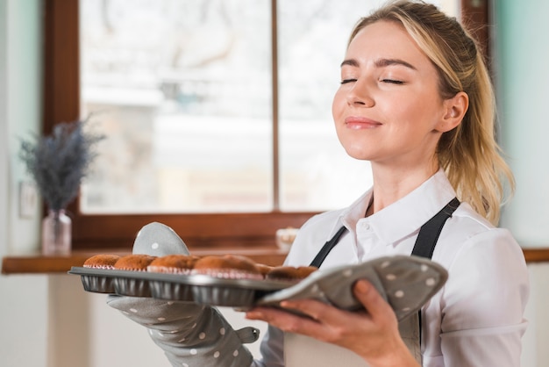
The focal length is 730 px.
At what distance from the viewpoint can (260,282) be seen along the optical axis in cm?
77

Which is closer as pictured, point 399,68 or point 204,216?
point 399,68

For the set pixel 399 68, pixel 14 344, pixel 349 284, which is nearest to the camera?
pixel 349 284

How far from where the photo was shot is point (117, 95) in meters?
2.38

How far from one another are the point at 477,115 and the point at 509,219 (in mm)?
1310

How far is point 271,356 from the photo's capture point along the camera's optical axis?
1.28 metres

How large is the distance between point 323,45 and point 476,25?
538 mm

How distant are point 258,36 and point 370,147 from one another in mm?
1424

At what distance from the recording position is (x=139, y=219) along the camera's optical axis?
92.8 inches

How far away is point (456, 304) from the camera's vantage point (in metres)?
1.02

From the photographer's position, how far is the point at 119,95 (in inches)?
93.7

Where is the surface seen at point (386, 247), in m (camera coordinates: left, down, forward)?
(-0.18, 0.10, 1.17)

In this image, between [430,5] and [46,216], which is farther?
[46,216]

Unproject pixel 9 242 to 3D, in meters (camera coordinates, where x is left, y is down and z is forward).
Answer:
(0.72, 0.16, 1.98)

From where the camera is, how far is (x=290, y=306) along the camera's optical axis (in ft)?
2.43

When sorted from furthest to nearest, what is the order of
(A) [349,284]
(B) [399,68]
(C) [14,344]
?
(C) [14,344] > (B) [399,68] > (A) [349,284]

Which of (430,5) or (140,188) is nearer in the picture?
(430,5)

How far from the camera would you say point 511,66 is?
8.13 ft

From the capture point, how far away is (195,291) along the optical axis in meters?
0.78

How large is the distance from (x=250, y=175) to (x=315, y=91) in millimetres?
365

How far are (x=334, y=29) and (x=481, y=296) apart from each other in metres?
1.65

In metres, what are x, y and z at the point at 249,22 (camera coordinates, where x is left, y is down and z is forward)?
(0.08, -0.54, 2.46)

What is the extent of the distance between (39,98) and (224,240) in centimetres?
74
